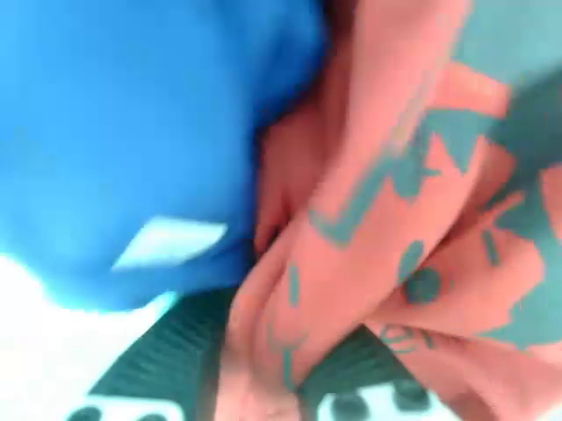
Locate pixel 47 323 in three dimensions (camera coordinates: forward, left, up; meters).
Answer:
(0.168, 0.098, -0.047)

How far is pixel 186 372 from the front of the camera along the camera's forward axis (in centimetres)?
8.7

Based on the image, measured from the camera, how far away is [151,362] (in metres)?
0.089

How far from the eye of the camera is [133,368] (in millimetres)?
87

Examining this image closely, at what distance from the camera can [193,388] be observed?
0.083 m

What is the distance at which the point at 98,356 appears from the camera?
17.4 centimetres

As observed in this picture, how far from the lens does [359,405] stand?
7.4cm

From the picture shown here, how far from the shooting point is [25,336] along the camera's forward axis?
172 mm

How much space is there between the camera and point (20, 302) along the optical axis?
0.534ft

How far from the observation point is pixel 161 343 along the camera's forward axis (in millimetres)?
94
